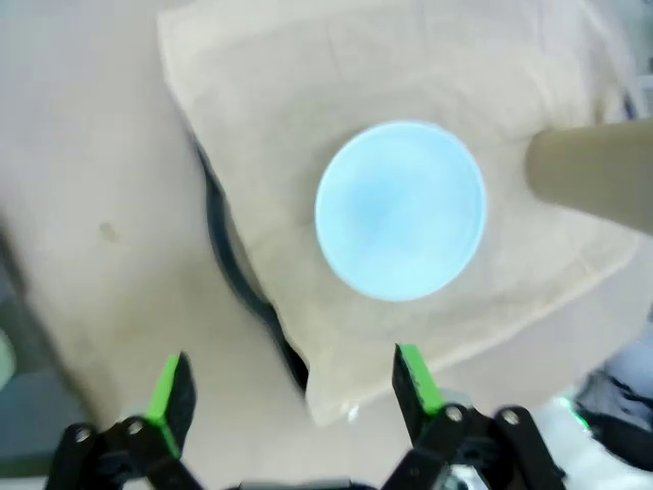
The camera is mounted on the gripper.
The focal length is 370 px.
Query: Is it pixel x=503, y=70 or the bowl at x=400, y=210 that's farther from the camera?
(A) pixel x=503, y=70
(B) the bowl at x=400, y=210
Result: A
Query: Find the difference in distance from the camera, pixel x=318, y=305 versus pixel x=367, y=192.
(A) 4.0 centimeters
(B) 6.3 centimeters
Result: B
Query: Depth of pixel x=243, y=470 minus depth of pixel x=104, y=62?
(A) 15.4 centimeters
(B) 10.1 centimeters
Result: B
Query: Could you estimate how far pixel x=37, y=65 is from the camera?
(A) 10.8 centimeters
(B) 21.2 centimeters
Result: B
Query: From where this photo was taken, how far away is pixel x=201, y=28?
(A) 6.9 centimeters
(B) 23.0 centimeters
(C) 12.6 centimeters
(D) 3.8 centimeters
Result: B
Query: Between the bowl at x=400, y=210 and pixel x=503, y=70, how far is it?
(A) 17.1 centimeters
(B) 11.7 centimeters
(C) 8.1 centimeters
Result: A
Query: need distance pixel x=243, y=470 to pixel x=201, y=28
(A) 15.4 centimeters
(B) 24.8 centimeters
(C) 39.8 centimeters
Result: C
